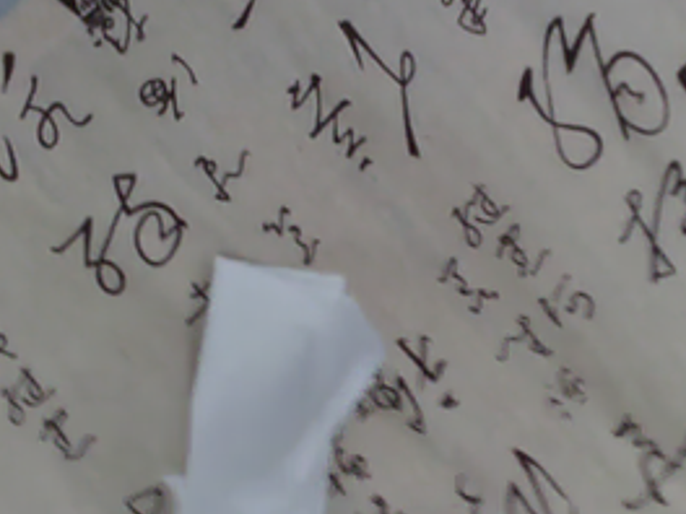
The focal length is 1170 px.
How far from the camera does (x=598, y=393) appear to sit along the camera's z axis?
398 mm

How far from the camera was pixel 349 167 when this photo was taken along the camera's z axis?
0.39 m

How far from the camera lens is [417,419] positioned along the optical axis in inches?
15.77

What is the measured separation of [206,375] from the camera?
400mm

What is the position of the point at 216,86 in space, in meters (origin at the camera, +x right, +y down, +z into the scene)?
(-0.041, -0.056, 0.388)

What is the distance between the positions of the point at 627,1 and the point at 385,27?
0.260 feet

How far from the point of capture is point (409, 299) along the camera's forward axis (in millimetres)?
396

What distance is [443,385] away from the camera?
0.40 m

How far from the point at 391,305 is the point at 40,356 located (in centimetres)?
12.0

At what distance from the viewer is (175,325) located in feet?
1.31

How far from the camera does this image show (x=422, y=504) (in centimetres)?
40.4

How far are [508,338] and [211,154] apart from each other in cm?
11.8

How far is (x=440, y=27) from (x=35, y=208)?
0.15m

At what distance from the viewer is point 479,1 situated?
1.260 ft

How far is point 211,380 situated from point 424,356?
0.07m

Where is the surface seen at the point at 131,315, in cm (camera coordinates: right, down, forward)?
(-7.2, 2.0, 39.8)

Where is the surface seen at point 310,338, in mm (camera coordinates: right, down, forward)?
(-11, 28, 398)

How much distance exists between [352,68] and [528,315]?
4.01 inches
